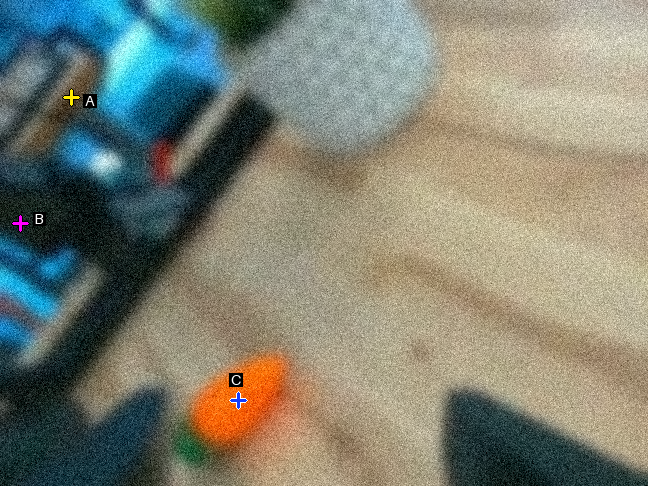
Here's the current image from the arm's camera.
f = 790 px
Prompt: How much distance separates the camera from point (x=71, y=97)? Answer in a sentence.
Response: The depth of point (x=71, y=97) is 175.9 centimeters.

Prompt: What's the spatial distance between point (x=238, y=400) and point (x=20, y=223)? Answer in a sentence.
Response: A string stretched from point (x=238, y=400) to point (x=20, y=223) would measure 29.8 centimeters.

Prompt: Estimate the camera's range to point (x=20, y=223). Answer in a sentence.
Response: The z-distance from the camera to point (x=20, y=223) is 67.6 centimeters.

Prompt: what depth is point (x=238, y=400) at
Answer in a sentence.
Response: From where the picture was taken, point (x=238, y=400) is about 50.4 centimeters away.

